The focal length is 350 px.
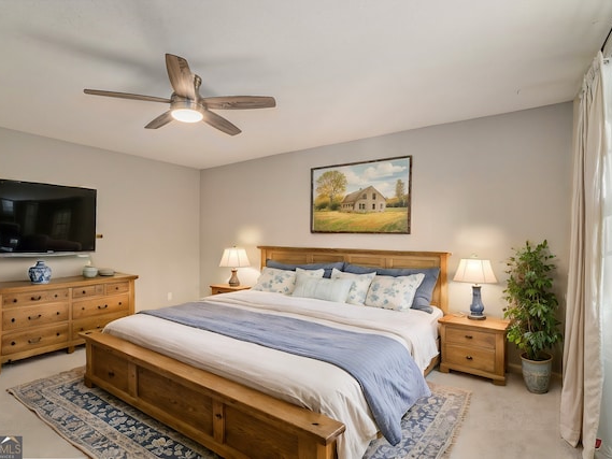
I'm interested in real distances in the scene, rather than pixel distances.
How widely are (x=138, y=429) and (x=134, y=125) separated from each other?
2942mm

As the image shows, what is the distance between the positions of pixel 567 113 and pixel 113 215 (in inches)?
213

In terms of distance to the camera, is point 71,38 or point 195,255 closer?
point 71,38

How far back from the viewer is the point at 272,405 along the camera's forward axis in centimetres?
186

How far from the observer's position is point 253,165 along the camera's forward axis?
5.44 metres

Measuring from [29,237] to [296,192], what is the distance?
3.28 m

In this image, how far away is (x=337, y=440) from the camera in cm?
177

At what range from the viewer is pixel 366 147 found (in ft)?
14.4

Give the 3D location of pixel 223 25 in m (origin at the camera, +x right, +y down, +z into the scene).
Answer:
(-0.48, -1.19, 2.00)

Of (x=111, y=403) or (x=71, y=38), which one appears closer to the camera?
(x=71, y=38)

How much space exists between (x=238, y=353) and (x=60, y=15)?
227cm

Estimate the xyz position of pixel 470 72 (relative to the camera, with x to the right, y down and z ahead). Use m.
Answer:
(1.23, -1.18, 2.63)

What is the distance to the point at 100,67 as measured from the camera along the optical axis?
8.07 feet

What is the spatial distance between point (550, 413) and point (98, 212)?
534 centimetres

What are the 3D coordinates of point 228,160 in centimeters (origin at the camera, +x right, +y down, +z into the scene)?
(-123, -110, 547)

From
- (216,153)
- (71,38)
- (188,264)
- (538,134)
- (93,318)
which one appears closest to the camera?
(71,38)

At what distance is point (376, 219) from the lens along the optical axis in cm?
429

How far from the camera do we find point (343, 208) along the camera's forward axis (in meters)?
4.55

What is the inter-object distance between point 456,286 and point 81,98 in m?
4.10

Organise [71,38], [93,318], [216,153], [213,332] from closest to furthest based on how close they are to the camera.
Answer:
[71,38] → [213,332] → [93,318] → [216,153]

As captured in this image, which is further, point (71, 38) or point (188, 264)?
point (188, 264)

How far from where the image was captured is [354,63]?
246cm

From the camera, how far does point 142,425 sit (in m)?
2.46
